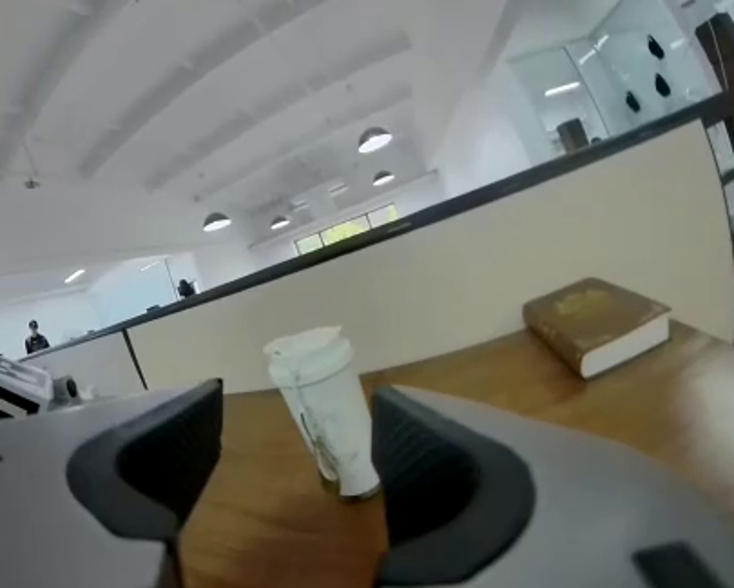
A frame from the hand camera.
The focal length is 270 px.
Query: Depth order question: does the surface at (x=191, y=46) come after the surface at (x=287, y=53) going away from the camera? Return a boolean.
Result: False
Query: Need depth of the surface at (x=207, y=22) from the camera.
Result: The depth is 160 cm.
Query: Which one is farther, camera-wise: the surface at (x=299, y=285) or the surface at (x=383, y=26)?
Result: The surface at (x=383, y=26) is further away.
